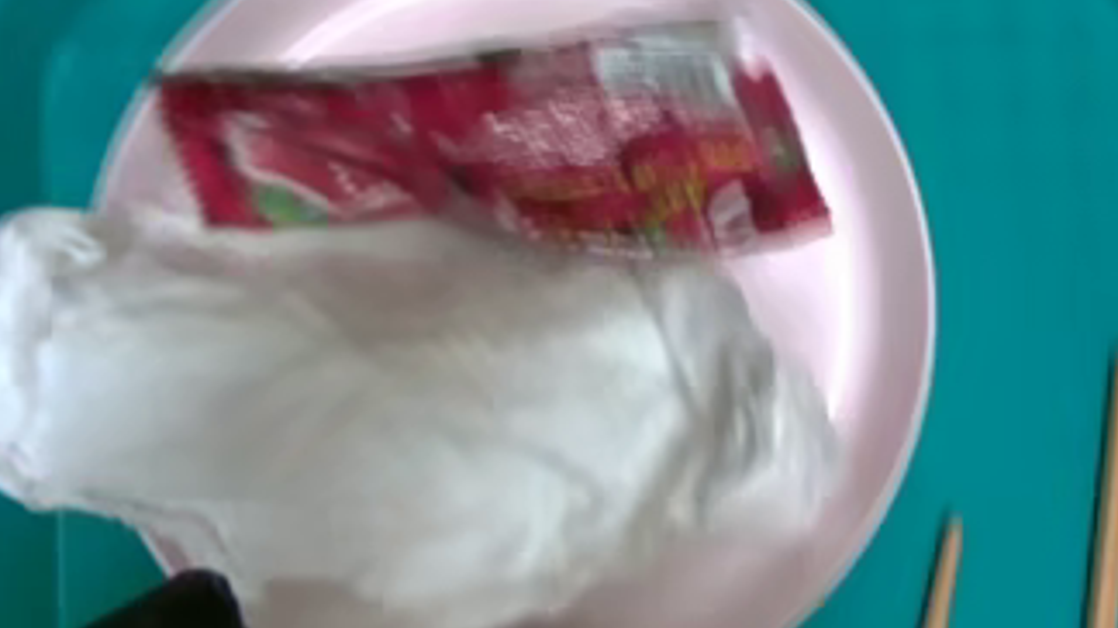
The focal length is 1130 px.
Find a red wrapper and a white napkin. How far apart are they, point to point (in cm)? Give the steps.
Red wrapper: at (612, 143), depth ≈ 24.6 cm
White napkin: at (412, 412), depth ≈ 21.1 cm
Gap in the image plane ≈ 6.4 cm
Depth gap = 24.6 − 21.1 = 3.5 cm
Straight-line distance = √(gap in the image plane² + depth gap²) = √(6.4² + 3.5²) = 7.3 cm
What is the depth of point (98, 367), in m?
0.20
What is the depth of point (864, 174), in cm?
27.0
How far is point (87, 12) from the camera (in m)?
0.26
